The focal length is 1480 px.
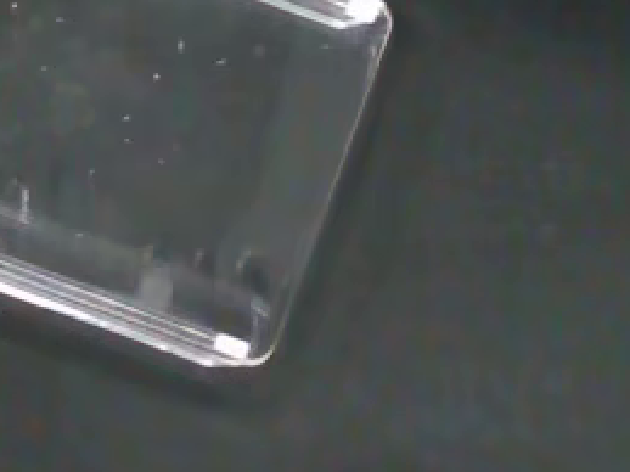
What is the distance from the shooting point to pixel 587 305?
1.081 feet

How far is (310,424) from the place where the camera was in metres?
0.310

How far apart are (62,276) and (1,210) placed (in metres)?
0.020

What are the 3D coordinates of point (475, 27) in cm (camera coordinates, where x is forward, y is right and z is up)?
(35.5, 3.8, 5.0)

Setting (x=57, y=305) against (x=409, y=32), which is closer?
(x=57, y=305)

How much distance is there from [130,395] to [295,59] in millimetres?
89

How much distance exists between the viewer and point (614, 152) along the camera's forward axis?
1.136 ft

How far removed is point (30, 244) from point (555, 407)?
0.117 m

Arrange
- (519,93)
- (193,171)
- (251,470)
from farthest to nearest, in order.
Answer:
(519,93) > (193,171) > (251,470)

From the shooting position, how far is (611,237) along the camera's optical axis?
0.337 metres

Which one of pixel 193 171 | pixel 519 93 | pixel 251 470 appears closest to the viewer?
pixel 251 470

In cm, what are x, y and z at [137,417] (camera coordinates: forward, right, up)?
(30.5, -3.7, -3.7)

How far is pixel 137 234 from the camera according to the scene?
12.58 inches

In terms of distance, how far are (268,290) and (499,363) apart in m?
0.052

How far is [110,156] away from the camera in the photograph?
0.326 meters

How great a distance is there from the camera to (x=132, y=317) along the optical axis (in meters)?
0.312

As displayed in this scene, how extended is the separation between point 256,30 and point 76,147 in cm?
5.1

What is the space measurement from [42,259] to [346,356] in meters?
0.068

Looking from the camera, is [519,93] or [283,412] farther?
[519,93]

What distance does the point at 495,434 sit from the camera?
315mm

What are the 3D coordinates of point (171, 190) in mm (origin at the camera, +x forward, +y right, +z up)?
(325, -32, 10)

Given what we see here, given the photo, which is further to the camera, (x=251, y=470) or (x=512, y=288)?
(x=512, y=288)

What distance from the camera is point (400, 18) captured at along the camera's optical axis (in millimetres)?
354
